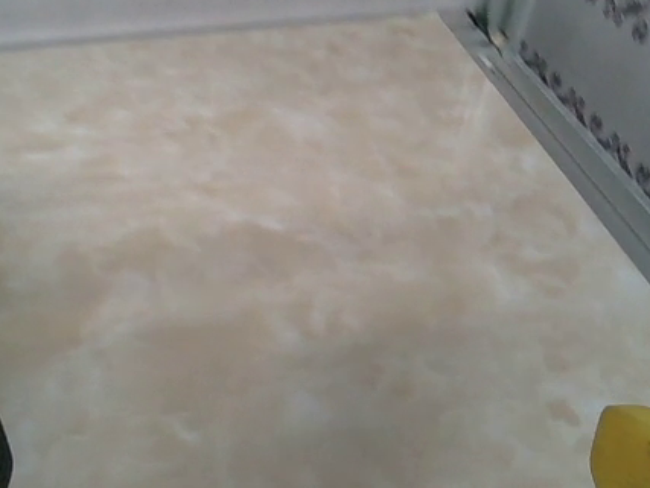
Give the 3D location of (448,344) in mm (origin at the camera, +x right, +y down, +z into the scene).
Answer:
(56, 46, 280)

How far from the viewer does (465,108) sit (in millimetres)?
409

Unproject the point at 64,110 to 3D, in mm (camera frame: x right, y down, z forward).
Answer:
(-173, -89, 385)

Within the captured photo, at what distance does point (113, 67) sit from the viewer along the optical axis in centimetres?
42.1

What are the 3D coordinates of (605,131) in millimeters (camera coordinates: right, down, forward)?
(208, -84, 449)

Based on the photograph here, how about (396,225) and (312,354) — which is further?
(396,225)

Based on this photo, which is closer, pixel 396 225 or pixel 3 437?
pixel 3 437

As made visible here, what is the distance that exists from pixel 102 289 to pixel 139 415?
7.1 cm

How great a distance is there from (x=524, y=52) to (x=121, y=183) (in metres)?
0.375

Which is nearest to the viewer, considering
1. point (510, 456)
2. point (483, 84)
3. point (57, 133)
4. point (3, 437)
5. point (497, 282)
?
point (3, 437)

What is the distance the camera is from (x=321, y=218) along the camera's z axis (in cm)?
33.1

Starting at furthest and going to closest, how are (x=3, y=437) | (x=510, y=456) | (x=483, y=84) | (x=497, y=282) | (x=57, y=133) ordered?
(x=483, y=84) → (x=57, y=133) → (x=497, y=282) → (x=510, y=456) → (x=3, y=437)

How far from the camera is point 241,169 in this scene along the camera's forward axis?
1.159ft

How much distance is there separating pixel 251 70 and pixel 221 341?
0.230 m

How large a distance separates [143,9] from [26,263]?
0.265 metres

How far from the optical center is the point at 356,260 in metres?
0.311

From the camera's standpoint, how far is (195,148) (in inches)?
14.38

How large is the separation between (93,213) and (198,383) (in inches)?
4.85

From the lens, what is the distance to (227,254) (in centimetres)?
30.8

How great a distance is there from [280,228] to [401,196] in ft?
0.242

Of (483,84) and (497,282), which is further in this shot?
(483,84)

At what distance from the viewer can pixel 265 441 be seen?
243 mm

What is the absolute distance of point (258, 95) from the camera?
40.7 centimetres
